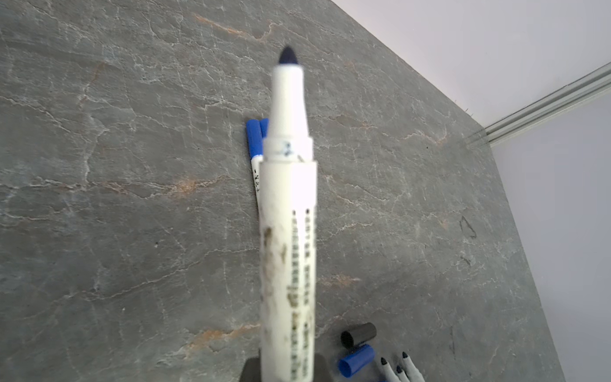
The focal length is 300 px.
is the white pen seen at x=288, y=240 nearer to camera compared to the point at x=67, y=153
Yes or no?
Yes
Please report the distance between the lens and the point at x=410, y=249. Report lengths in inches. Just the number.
14.6
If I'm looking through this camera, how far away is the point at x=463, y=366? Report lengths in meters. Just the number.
0.355
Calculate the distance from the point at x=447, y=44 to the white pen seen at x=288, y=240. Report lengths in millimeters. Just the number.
633
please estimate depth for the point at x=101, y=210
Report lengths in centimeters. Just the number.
17.2
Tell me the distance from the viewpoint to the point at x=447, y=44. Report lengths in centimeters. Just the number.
58.0
